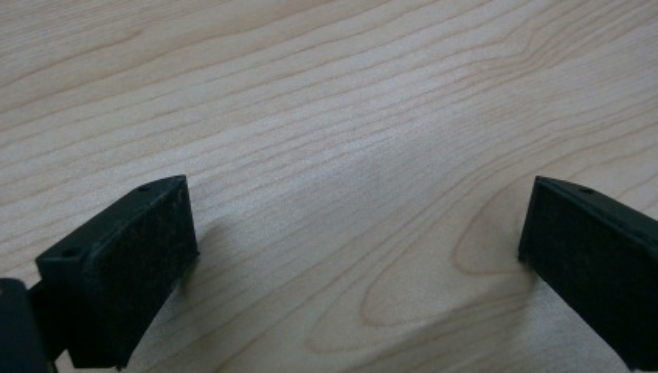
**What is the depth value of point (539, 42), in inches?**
Maybe 5.0 inches.

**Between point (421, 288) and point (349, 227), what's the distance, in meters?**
~0.025 meters

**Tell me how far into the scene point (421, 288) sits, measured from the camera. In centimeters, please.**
Depth: 9.0 centimeters.

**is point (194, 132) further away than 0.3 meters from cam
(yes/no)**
No.

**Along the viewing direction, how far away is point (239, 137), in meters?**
0.109 meters, roughly.

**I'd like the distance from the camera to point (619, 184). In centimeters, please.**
About 10.3 centimeters.

